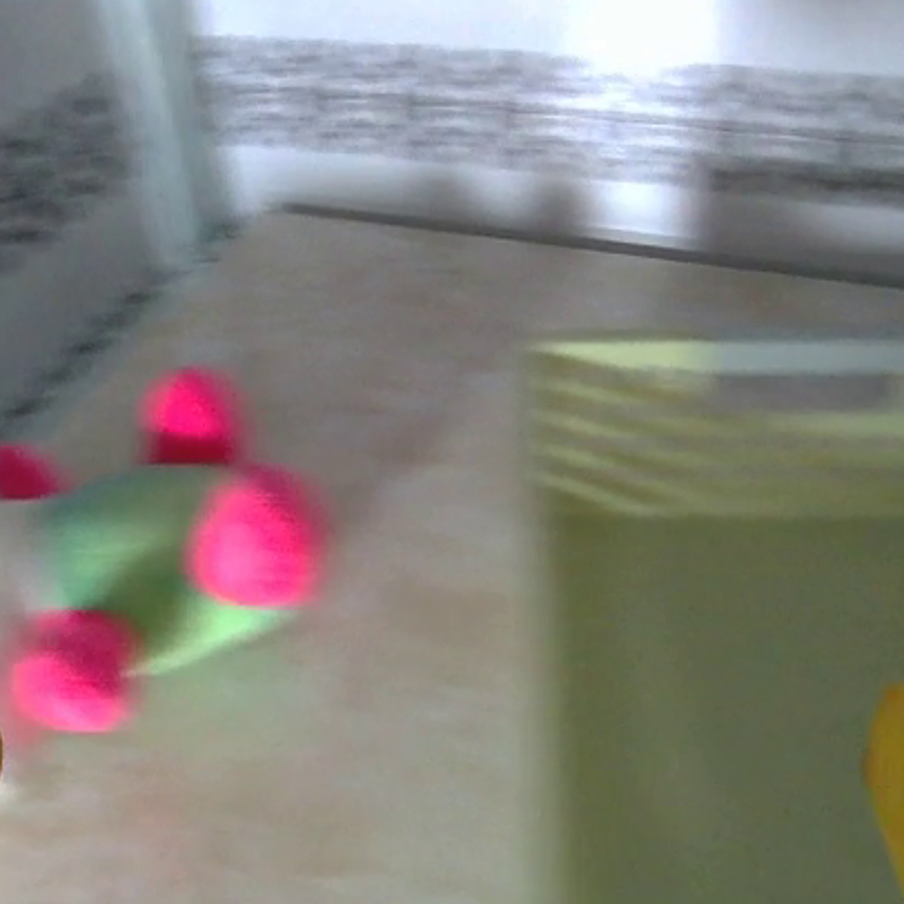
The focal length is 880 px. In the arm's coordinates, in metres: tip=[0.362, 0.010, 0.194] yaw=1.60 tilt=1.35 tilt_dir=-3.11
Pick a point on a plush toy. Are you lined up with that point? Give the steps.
Plush toy: pixel (128, 553)
Where the gripper would land if lowered straight down: below the picture
Error right in the picture ≈ -0.096 m
Error up in the picture ≈ 0.130 m
Picture right, in the arm's axes = (cos(yaw), sin(yaw)) = (cos(1.60), sin(1.60)) = (-0.029, 1.000)
Picture up, in the arm's axes = (-sin(yaw), cos(yaw)) = (-1.000, -0.029)
Move = error right × picture right + error up × picture up = -0.096 × (-0.029, 1.000) + 0.130 × (-1.000, -0.029) = (-0.127, -0.100) m
Goal = tip + move = (0.362, 0.010) + (-0.127, -0.100) = (0.235, -0.090) m
Length of the move = √((-0.127)² + (-0.100)²) = 0.162 m
Lined up (within 0.02 m)? 0.162 ≥ 0.02, so no
